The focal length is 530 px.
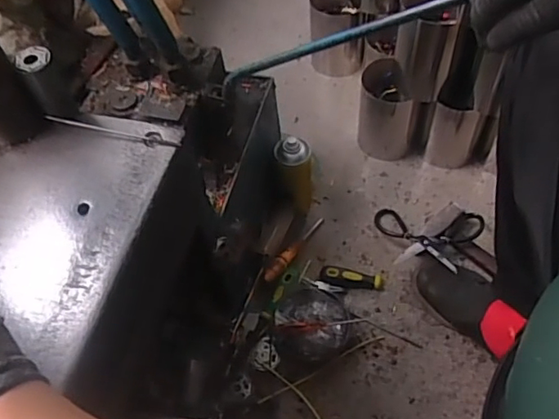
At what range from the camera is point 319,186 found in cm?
105.9

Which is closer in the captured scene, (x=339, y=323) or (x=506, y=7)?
(x=506, y=7)

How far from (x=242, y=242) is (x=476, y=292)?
1.295 ft

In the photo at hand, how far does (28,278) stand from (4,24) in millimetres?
395

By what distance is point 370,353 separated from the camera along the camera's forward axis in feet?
2.817

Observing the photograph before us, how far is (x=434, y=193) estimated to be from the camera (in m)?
1.026

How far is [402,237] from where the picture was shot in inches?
37.31

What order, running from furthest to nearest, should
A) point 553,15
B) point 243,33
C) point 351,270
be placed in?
point 243,33 → point 351,270 → point 553,15

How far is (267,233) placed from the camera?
969 millimetres

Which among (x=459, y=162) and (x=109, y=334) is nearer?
(x=109, y=334)

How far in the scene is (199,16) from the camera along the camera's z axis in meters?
1.386

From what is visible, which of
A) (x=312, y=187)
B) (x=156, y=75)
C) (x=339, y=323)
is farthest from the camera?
(x=312, y=187)

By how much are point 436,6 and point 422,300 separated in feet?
1.761

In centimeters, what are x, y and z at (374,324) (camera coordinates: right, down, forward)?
(16.3, 19.8, 88.7)

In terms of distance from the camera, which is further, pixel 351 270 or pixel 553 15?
pixel 351 270

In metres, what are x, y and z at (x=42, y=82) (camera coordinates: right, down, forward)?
(-0.241, -0.128, 0.563)

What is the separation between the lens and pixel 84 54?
31.38 inches

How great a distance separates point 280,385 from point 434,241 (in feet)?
1.196

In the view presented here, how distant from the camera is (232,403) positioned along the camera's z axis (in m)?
0.808

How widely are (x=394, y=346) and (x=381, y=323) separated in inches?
1.82

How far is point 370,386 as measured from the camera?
0.825 metres

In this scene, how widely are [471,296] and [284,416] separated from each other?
35.5cm

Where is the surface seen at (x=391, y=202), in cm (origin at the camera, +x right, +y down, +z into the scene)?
(21.8, -1.0, 102.6)
